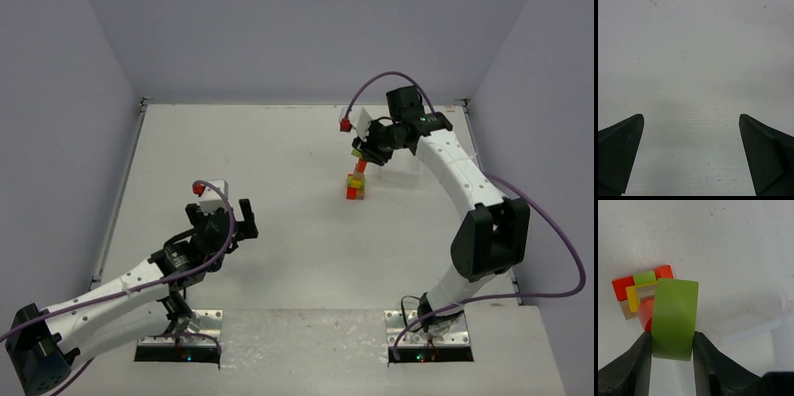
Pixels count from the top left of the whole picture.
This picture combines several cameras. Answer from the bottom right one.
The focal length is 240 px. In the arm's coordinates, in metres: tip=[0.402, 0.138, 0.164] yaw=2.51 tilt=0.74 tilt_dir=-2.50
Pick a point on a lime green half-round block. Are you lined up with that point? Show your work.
Lime green half-round block: pixel (672, 320)
Where the gripper would land if lowered straight down: (674, 331)
Offset right in the image ≈ -0.003 m
Offset up in the image ≈ 0.010 m
Image right, in the arm's axes = (cos(yaw), sin(yaw)) = (cos(2.51), sin(2.51)) = (-0.807, 0.590)
Image up, in the arm's axes = (-sin(yaw), cos(yaw)) = (-0.590, -0.807)
Move = offset right × image right + offset up × image up = -0.003 × (-0.807, 0.590) + 0.010 × (-0.590, -0.807) = (-0.003, -0.010) m
New position = tip + move = (0.402, 0.138) + (-0.003, -0.010) = (0.399, 0.128) m
Length of the move = √((-0.003)² + (-0.010)²) = 0.010 m
Lined up (within 0.02 m)? 0.010 < 0.02, so yes
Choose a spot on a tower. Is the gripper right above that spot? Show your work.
Tower: pixel (636, 289)
Where the gripper would land if lowered straight down: (674, 331)
Offset right in the image ≈ -0.012 m
Offset up in the image ≈ 0.013 m
Image right, in the arm's axes = (cos(yaw), sin(yaw)) = (cos(2.51), sin(2.51)) = (-0.807, 0.590)
Image up, in the arm's axes = (-sin(yaw), cos(yaw)) = (-0.590, -0.807)
Move = offset right × image right + offset up × image up = -0.012 × (-0.807, 0.590) + 0.013 × (-0.590, -0.807) = (0.002, -0.018) m
New position = tip + move = (0.402, 0.138) + (0.002, -0.018) = (0.404, 0.120) m
Length of the move = √(0.002² + (-0.018)²) = 0.018 m
Lined up (within 0.02 m)? 0.018 < 0.02, so yes
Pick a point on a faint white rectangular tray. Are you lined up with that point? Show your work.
Faint white rectangular tray: pixel (762, 326)
Where the gripper would land if lowered straight down: (674, 331)
Offset right in the image ≈ 0.138 m
Offset up in the image ≈ -0.036 m (measured parallel to the ground, though from here the point appears above the landing spot)
Image right, in the arm's axes = (cos(yaw), sin(yaw)) = (cos(2.51), sin(2.51)) = (-0.807, 0.590)
Image up, in the arm's axes = (-sin(yaw), cos(yaw)) = (-0.590, -0.807)
Move = offset right × image right + offset up × image up = 0.138 × (-0.807, 0.590) + (-0.036) × (-0.590, -0.807) = (-0.090, 0.110) m
New position = tip + move = (0.402, 0.138) + (-0.090, 0.110) = (0.312, 0.248) m
Length of the move = √((-0.090)² + 0.110²) = 0.142 m
Lined up (within 0.02 m)? 0.142 ≥ 0.02, so no
